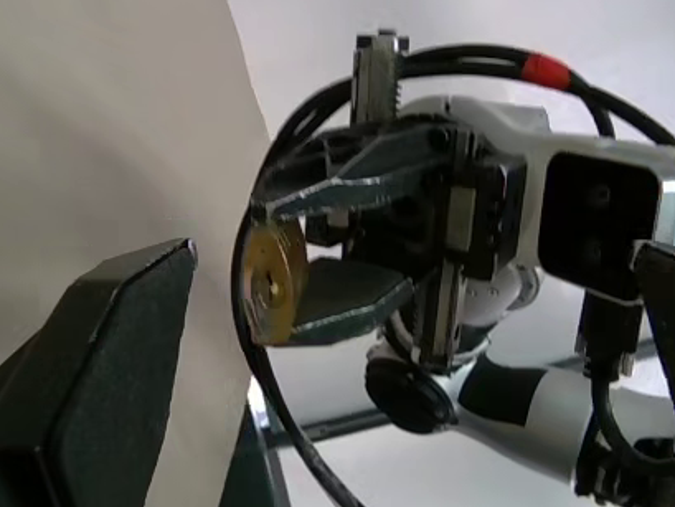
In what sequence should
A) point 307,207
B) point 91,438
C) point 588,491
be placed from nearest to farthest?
point 91,438 → point 307,207 → point 588,491

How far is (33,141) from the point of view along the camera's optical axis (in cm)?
24.9

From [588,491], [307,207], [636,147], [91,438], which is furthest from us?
[588,491]

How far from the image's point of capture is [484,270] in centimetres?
18.6

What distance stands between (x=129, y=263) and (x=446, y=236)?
0.116 m

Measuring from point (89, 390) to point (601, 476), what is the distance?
0.339 m

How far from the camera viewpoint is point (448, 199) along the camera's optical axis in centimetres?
18.5

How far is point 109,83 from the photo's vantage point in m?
0.333

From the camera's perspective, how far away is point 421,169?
0.562 feet

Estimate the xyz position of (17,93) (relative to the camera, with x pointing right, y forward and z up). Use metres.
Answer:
(-0.121, 0.245, 0.061)

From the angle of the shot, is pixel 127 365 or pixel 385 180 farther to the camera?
pixel 385 180

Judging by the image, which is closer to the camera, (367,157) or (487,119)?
(367,157)

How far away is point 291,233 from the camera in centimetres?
13.2

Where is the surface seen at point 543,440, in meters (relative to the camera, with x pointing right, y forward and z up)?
(0.116, 0.366, -0.105)

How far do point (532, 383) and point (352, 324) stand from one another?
257 millimetres

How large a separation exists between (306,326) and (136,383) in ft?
0.214

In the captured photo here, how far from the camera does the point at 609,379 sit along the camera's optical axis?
7.94 inches

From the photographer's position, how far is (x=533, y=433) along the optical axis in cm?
36.9

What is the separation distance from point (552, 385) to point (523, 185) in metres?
0.227

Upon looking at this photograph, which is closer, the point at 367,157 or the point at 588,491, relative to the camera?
the point at 367,157

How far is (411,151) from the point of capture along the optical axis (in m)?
0.168

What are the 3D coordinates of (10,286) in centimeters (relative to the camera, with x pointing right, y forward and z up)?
(-10.5, 21.2, -1.1)

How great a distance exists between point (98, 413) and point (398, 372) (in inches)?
12.69
